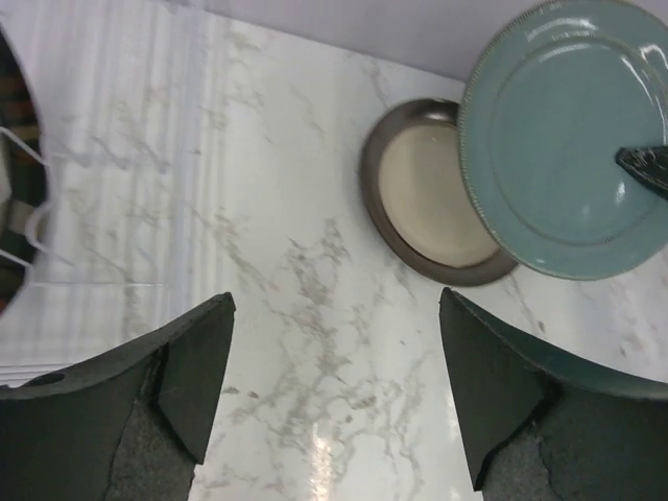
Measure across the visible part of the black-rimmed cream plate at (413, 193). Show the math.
True size ~ 20.3 cm
Edges: (394, 109), (459, 285)
Size in the image = sqrt((459 - 394)**2 + (285 - 109)**2) = 188 px
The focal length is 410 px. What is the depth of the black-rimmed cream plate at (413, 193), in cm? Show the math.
Distance from the camera = focal length * true size / size in the image = 410 * 20.3 / 188 = 44.3 cm
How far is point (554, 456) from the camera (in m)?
0.07
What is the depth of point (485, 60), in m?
0.31
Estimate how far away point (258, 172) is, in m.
0.42
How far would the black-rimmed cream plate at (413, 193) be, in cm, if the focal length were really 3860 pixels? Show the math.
Distance from the camera = focal length * true size / size in the image = 3860 * 20.3 / 188 = 416.8 cm
